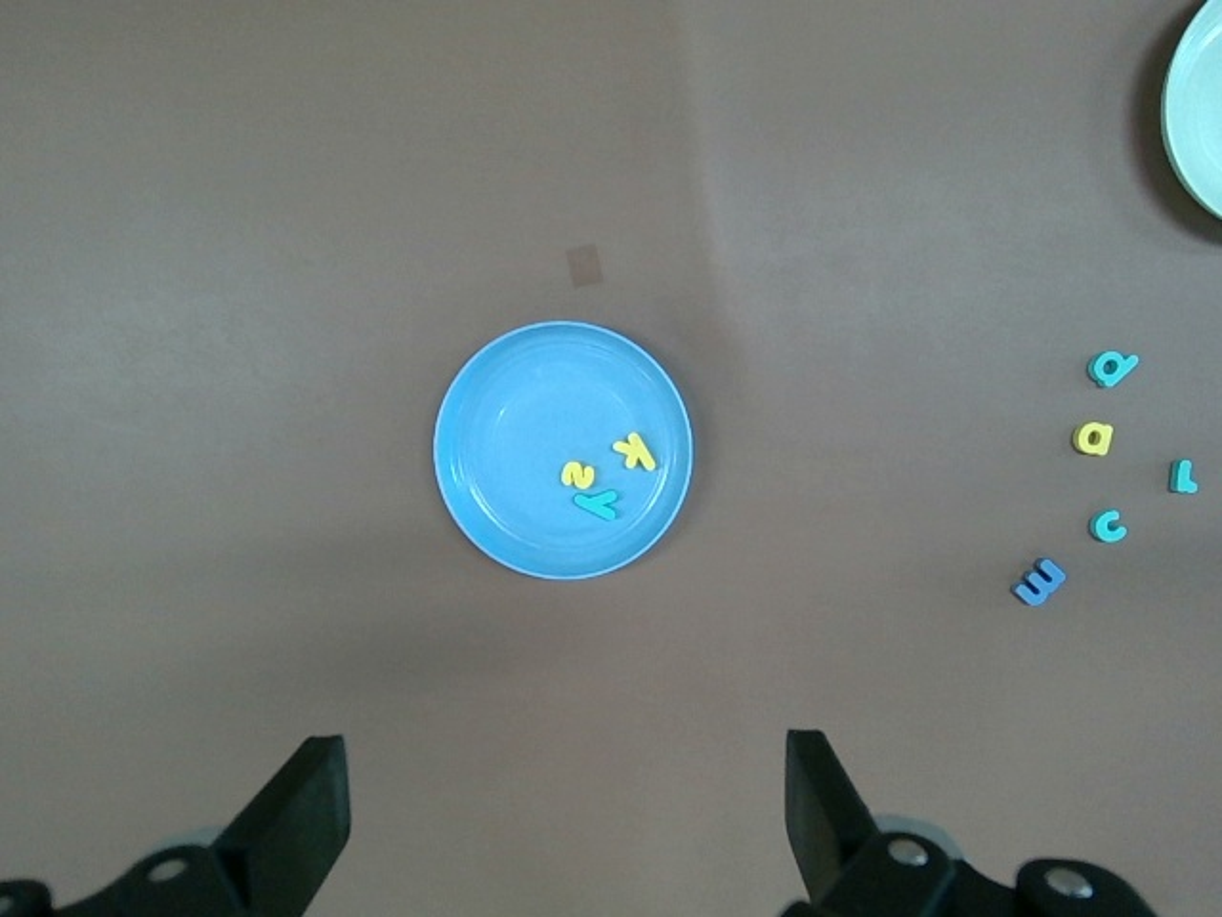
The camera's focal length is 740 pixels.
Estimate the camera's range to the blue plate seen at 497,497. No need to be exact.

58 centimeters

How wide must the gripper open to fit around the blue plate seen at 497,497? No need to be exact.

20 centimeters

